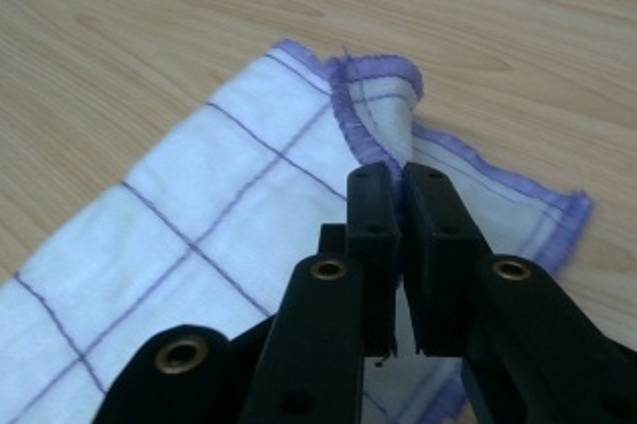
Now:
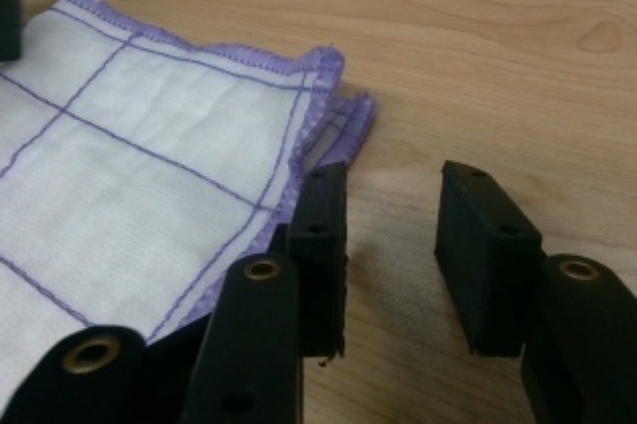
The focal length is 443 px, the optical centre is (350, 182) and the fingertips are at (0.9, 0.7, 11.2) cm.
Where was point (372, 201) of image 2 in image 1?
[592, 301]
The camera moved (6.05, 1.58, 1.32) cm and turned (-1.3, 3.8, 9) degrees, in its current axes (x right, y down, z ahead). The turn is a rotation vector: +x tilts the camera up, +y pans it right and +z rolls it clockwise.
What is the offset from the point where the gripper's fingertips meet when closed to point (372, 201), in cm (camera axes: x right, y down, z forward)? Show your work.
Match in image 1: (592, 301)
Lens distortion: small
Without the rotation = (592, 301) rotated by (1.3, -3.8, -9) degrees = (568, 251)
Shift in x = 568 - 372 = 196 px
Pixels from centre = 568 - 350 = 218 px
Depth = (focal length * move right - pixels from centre * move ahead) / shift = (443 * 6.05 - 218 * 1.32) / 196 = (2680.15 - 287.76) / 196 = 2392.39 / 196 = 12.2 cm
Right of the camera = (x - centre x) * depth / focal length = (372 - 350) * 12.2 / 443 = 0.6 cm
Down from the camera = (y - centre y) * depth / focal length = (201 - 182) * 12.2 / 443 = 0.5 cm
Offset = (right, down, depth) - fingertips = (0.6, 0.5, 12.2) - (0.9, 0.7, 11.2) = (-0.3, -0.2, 1.0) cm
If I closed now, would that point be between the fingertips? maybe
